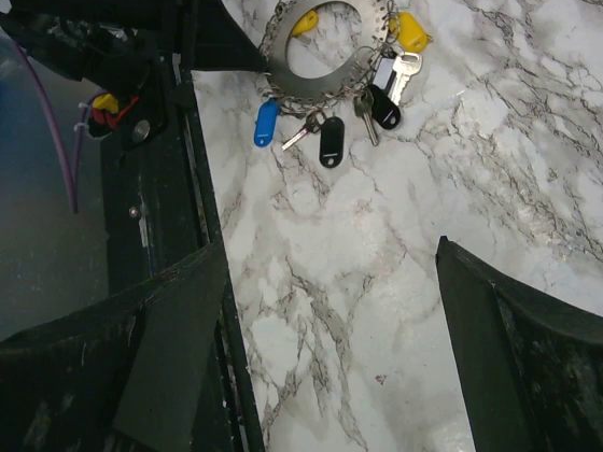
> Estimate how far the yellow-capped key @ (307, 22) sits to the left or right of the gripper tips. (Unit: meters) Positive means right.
-0.033
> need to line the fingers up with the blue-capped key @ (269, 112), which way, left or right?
left
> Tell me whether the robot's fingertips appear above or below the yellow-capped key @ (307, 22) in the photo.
Below
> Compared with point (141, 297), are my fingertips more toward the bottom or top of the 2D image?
Top
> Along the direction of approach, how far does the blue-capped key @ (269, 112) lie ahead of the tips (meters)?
0.252
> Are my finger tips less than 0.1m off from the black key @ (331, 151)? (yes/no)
No
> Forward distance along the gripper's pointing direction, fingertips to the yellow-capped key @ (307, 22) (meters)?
0.337
